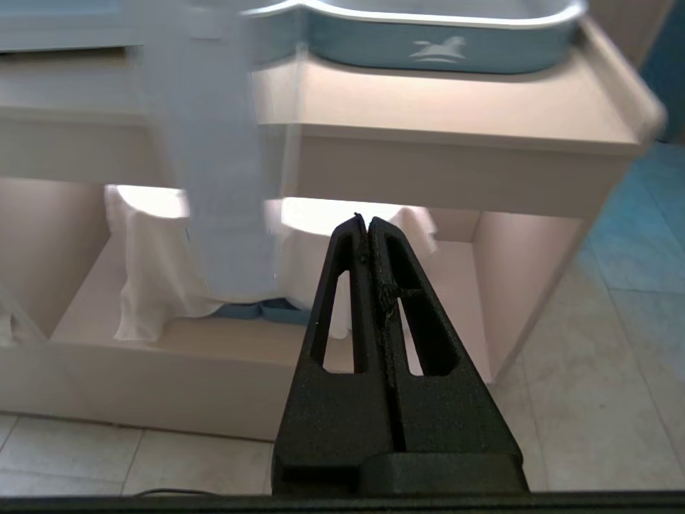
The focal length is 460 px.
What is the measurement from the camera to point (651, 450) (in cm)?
116.5

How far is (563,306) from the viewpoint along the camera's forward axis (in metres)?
1.426

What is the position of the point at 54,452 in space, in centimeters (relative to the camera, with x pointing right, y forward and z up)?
(-69.6, 109.3, -47.3)

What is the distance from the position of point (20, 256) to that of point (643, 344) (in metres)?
1.551

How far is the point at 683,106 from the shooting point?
6.494ft

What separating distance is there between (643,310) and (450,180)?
1258mm

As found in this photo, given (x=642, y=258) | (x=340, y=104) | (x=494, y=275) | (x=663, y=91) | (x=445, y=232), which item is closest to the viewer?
(x=340, y=104)

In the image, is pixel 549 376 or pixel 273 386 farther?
pixel 549 376

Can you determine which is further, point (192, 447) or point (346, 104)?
point (192, 447)

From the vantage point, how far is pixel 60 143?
496mm

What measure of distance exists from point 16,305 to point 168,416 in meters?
0.429

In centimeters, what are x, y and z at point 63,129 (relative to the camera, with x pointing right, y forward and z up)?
(-29.6, 48.2, 13.5)

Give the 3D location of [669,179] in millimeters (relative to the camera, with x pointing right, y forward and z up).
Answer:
(1262, 1816, 299)

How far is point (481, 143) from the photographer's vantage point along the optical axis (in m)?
0.456

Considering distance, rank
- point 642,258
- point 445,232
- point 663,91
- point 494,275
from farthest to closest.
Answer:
point 663,91
point 642,258
point 445,232
point 494,275

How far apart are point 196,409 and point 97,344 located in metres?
0.273

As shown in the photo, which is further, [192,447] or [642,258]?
[642,258]

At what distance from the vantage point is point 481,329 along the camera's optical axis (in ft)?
2.935

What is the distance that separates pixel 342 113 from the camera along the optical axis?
46.9 centimetres

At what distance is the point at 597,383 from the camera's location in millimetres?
1269

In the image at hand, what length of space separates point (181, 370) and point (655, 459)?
1.147 meters

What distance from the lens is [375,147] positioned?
469 mm

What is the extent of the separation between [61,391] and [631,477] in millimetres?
1336
